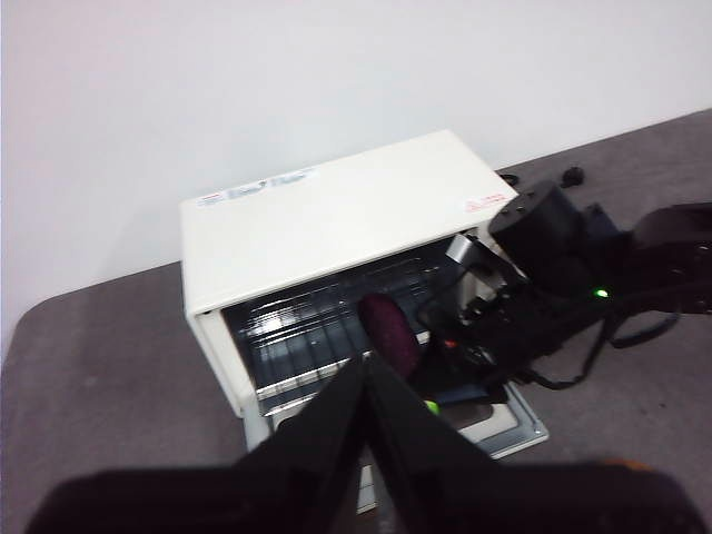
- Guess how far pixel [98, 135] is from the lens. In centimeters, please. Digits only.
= 71.9
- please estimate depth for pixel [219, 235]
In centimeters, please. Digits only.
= 55.3
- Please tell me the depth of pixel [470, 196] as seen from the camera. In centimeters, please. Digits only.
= 54.5
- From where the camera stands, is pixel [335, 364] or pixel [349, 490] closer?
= pixel [349, 490]
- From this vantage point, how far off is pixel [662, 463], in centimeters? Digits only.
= 51.3
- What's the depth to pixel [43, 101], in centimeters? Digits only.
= 67.3
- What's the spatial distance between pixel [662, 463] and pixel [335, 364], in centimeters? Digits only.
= 35.5
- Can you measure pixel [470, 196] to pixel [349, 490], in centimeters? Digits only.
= 47.6
